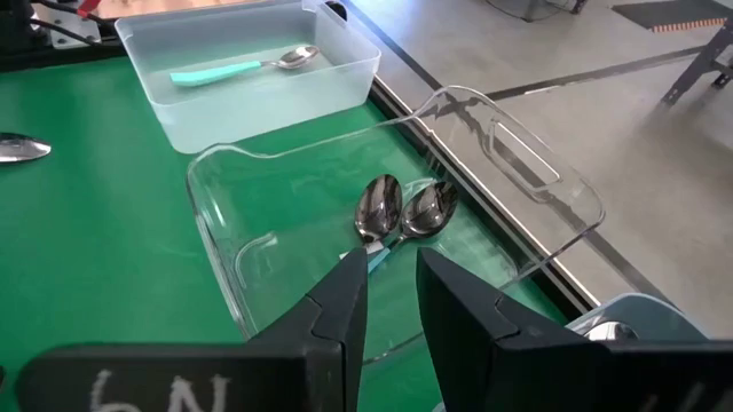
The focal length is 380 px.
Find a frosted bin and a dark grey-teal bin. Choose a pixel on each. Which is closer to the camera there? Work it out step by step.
Frosted bin: at (343, 69), depth: about 41.0 cm
Dark grey-teal bin: at (641, 315), depth: about 24.0 cm
Depths: 24.0 < 41.0
Closer: dark grey-teal bin
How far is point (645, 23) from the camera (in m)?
2.995
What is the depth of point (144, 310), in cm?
27.7
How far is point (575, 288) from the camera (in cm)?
31.6
